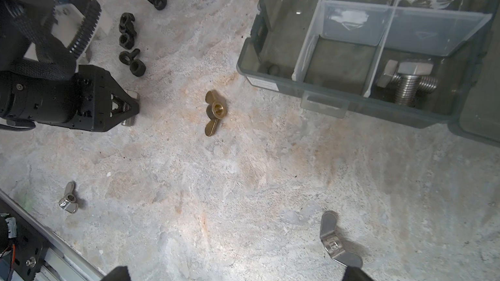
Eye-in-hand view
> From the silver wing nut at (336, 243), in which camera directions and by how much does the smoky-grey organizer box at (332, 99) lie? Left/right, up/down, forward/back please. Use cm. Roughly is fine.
1 cm to the left / 13 cm up / 1 cm back
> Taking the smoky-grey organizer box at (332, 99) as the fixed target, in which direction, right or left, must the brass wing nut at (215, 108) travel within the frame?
right
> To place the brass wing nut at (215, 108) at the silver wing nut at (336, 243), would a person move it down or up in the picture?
down
